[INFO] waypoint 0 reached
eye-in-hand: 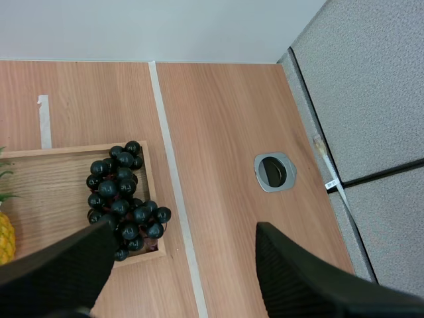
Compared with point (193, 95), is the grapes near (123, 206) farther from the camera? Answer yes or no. No.
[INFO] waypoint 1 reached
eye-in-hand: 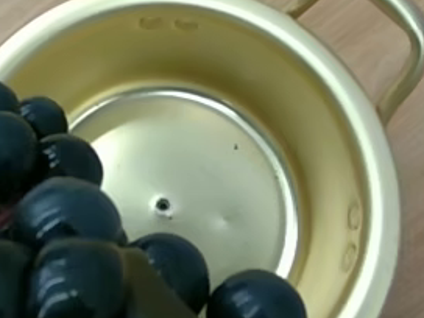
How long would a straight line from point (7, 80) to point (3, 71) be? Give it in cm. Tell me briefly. 0.4 centimeters or so.
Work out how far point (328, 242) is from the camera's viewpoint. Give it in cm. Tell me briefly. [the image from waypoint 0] 44.1 centimeters or so.
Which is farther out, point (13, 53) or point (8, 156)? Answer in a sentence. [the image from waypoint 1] That would be point (13, 53).
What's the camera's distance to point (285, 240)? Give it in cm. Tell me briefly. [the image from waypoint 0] Around 9.1 centimeters.
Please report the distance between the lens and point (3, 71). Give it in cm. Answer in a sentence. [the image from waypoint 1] The camera is 22.5 centimeters from point (3, 71).
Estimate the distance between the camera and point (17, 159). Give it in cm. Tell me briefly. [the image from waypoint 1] Looks like 12.4 centimeters.
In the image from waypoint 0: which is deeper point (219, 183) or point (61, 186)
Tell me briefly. Farther: point (219, 183)
